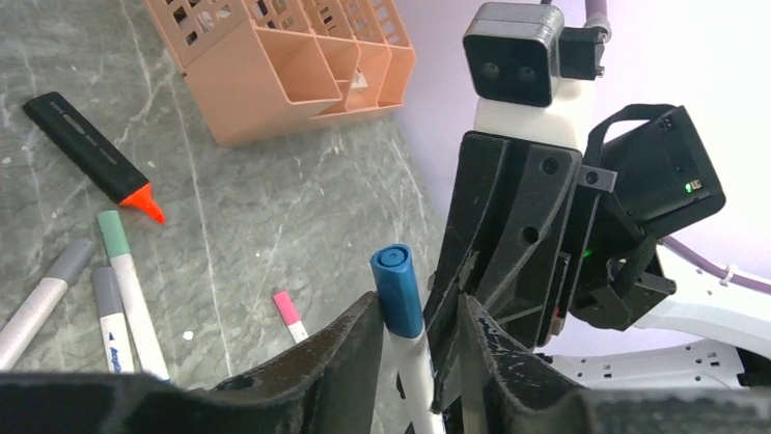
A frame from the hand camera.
Measure the width of the blue cap seen at (x=392, y=260) from the image. Use a full sentence.
=> From the image, the width of the blue cap seen at (x=392, y=260) is estimated at 1.2 centimeters.
Need to know the nearer one: the blue cap seen at (x=392, y=260) or the pink-ended pen seen at (x=285, y=306). Use a full sentence.
=> Of the blue cap seen at (x=392, y=260) and the pink-ended pen seen at (x=285, y=306), the camera is closer to the blue cap.
